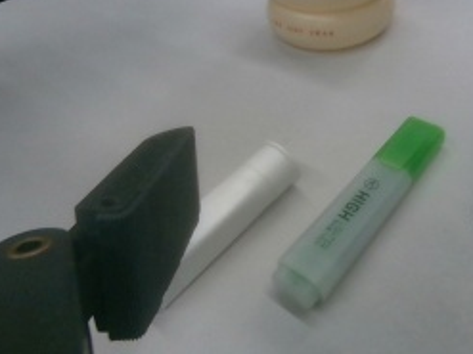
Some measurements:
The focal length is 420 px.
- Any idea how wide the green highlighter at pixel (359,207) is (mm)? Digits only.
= 23
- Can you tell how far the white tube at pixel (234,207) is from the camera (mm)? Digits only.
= 192
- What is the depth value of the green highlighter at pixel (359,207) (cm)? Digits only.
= 19.1
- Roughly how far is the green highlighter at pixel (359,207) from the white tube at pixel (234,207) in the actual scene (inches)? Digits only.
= 2.3
